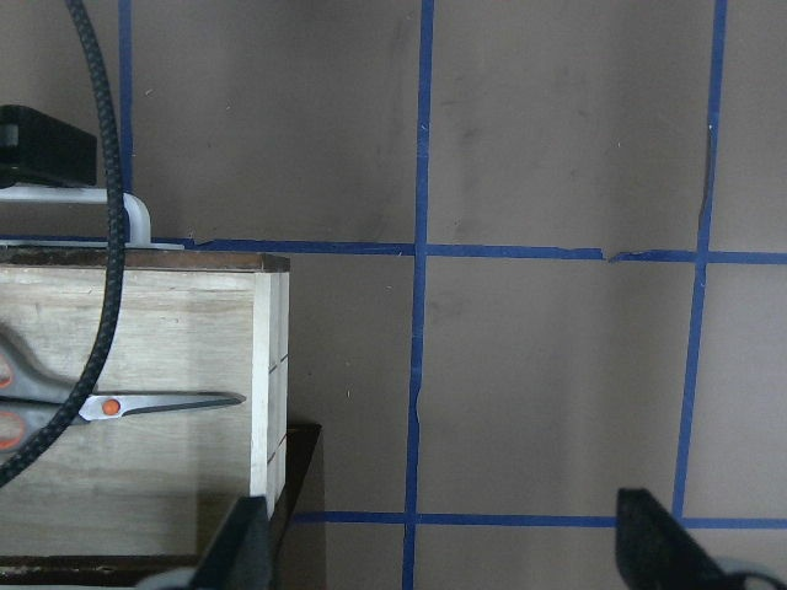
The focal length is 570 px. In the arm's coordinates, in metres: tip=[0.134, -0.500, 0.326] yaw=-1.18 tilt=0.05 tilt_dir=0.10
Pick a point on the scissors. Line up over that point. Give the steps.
Scissors: at (31, 396)
Spot straight below the gripper: (408, 342)
Error right in the picture ~ -0.240 m
Error up in the picture ~ -0.010 m
Picture right, in the arm's axes = (cos(yaw), sin(yaw)) = (cos(-1.18), sin(-1.18)) = (0.381, -0.925)
Picture up, in the arm's axes = (-sin(yaw), cos(yaw)) = (0.925, 0.381)
Move = error right * picture right + error up * picture up = -0.240 * (0.381, -0.925) + (-0.010) * (0.925, 0.381) = (-0.101, 0.218) m
Target = tip + move = (0.134, -0.500) + (-0.101, 0.218) = (0.033, -0.282) m
Length of the move = sqrt((-0.101)**2 + 0.218**2) = 0.240 m
Lined up before the move (within 0.02 m)? 0.240 >= 0.02, so no
